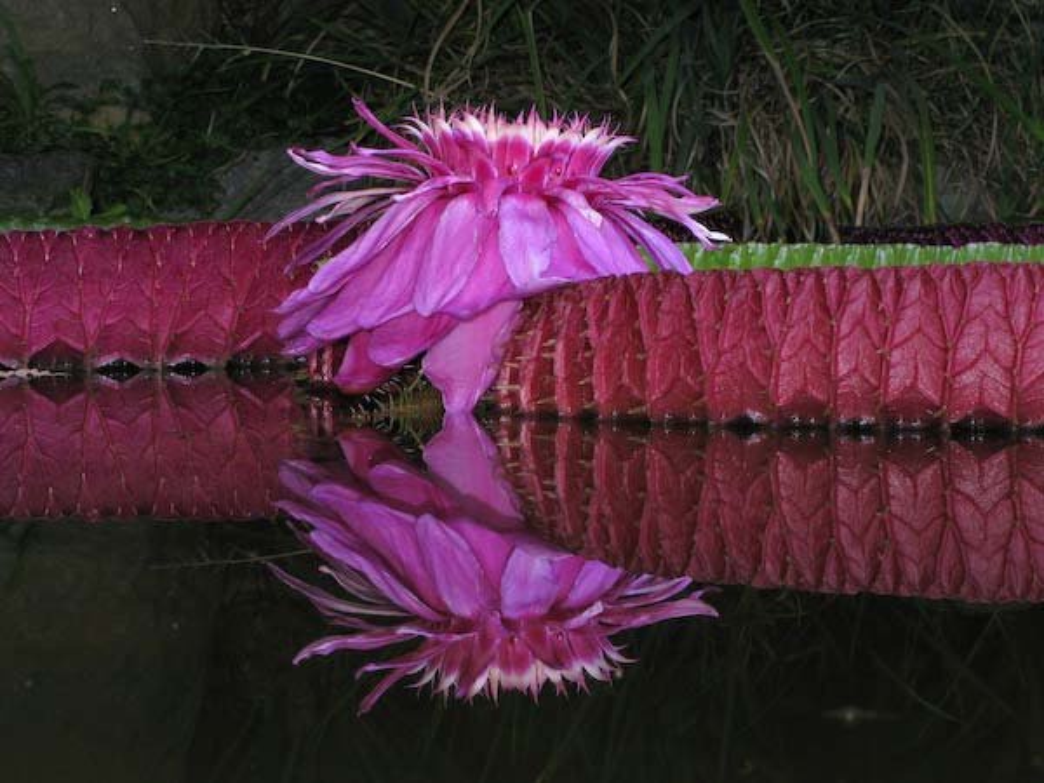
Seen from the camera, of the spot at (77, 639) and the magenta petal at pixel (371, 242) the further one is the magenta petal at pixel (371, 242).
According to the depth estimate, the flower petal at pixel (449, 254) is 1.5m from the camera.
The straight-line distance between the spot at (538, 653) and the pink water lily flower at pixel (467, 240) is 0.6m.
